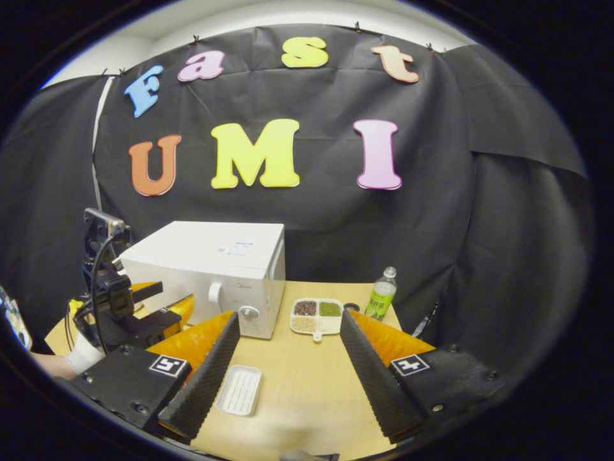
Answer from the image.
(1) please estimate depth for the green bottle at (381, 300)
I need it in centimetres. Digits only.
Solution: 48
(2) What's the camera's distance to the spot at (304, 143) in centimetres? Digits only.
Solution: 70
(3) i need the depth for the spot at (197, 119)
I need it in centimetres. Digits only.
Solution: 64
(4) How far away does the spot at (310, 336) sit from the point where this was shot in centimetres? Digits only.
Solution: 49
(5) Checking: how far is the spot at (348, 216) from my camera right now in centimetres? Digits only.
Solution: 78
